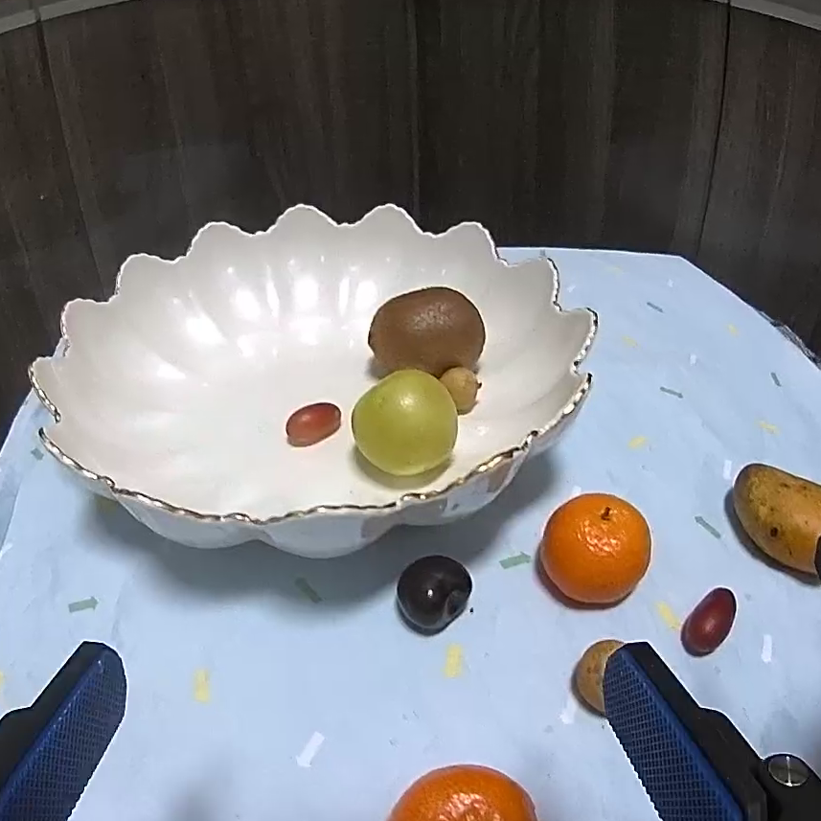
Identify the direction, left or right, in which the white scalloped bowl located at [199, 347] must move to be horizontally centred in the picture.
(1) right
(2) left
1
In the displayed image, does the dark plum lie down or up relative to the white scalloped bowl located at [199, 347]?
(1) up
(2) down
2
Is the width of the dark plum smaller than 52mm?
(1) Yes
(2) No
1
Compared to the green fruit located at [402, 421], is the dark plum down or up on screen?
(1) up
(2) down
2
